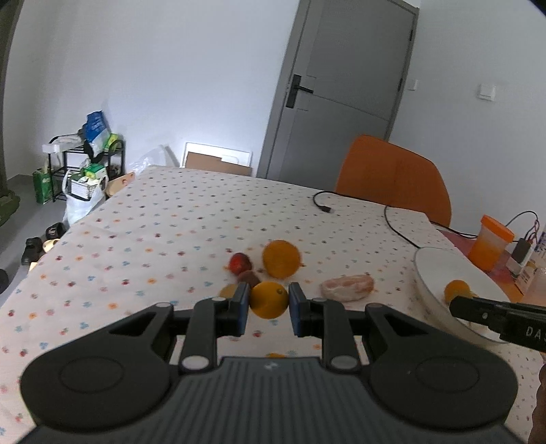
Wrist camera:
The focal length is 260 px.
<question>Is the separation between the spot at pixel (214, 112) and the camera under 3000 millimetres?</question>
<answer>Yep.</answer>
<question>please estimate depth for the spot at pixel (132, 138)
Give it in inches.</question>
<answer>Roughly 60.1 inches.</answer>
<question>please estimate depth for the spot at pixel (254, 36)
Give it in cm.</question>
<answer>Roughly 128.0 centimetres.</answer>
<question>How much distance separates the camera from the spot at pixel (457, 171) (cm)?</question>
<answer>Roughly 99.8 centimetres.</answer>
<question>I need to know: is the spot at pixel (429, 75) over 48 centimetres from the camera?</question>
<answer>Yep.</answer>
